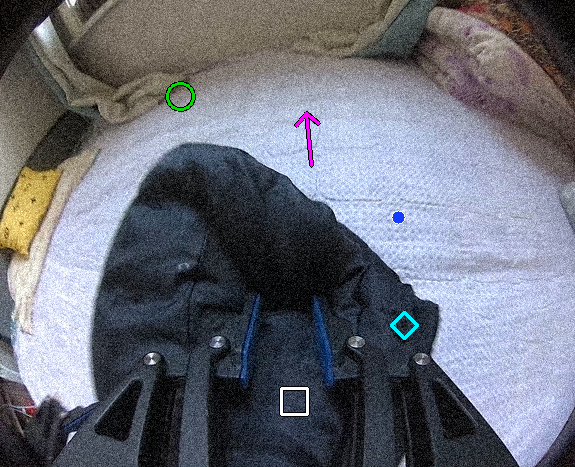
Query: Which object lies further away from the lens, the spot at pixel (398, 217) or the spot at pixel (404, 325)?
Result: the spot at pixel (398, 217)
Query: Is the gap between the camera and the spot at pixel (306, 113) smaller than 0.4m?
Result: yep
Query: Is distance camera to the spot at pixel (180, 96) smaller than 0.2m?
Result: nope
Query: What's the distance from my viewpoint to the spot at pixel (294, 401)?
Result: 0.069m
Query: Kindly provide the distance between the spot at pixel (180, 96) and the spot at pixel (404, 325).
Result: 0.636m
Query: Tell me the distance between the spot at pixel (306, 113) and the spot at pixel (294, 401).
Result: 0.308m
